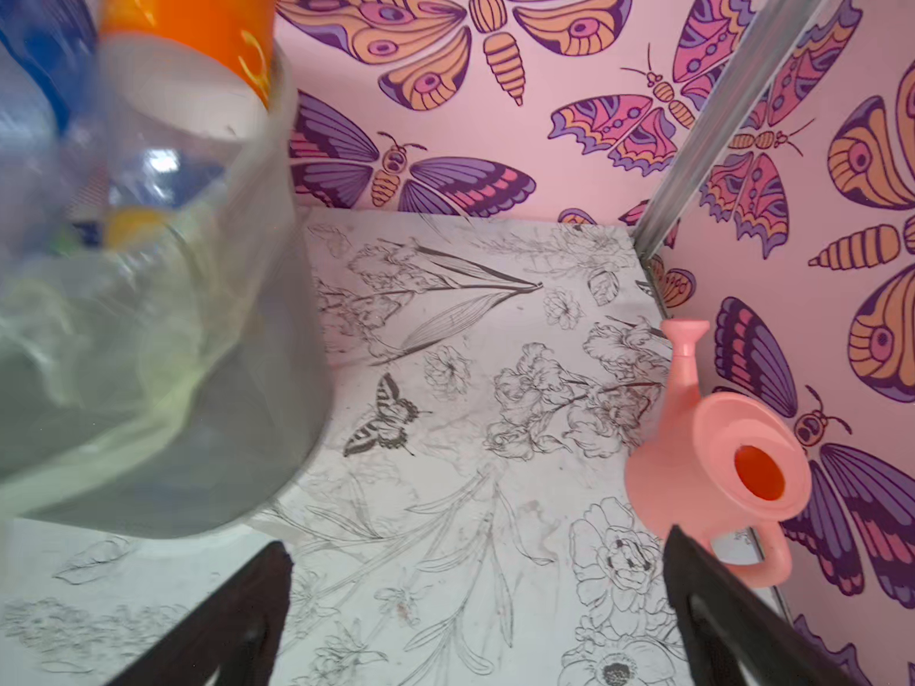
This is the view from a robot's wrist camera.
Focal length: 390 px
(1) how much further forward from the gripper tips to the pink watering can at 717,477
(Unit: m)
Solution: Around 0.158 meters to go.
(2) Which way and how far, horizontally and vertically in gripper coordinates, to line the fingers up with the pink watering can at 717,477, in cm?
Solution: To line the gripper up with the pink watering can at 717,477 in its own frame, it should move 17.7 centimeters to the right and 12.7 centimeters down.
